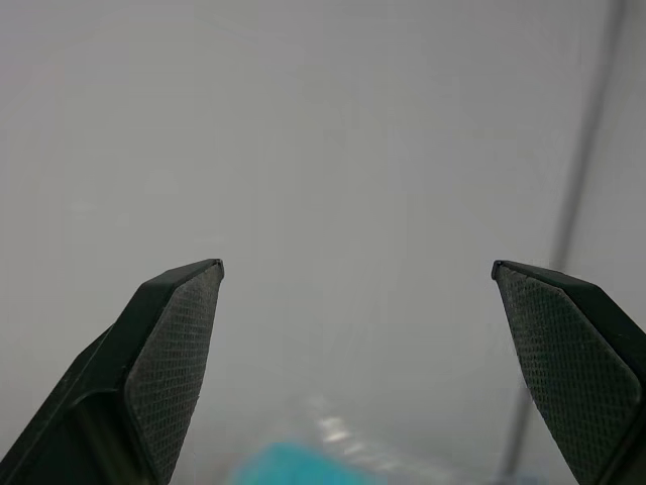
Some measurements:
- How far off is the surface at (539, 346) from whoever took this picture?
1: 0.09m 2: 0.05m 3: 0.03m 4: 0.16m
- 1
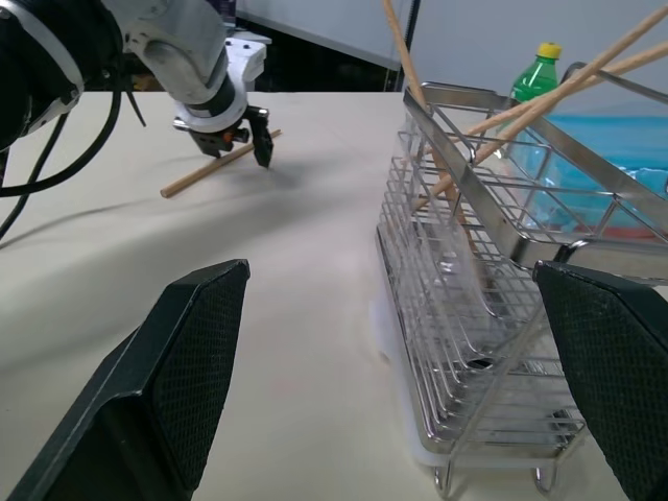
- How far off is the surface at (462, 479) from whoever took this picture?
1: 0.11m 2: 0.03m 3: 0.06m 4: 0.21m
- 4
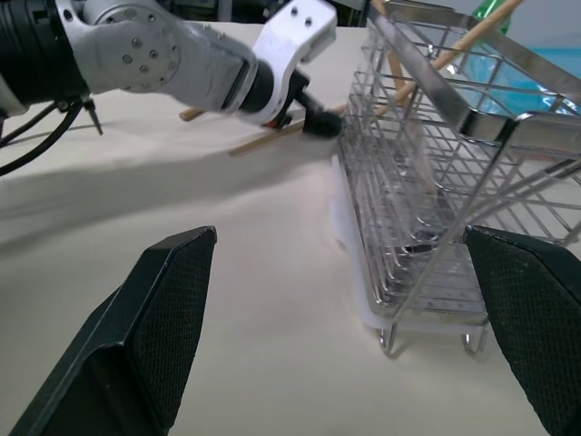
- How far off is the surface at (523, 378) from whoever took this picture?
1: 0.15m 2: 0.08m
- 2
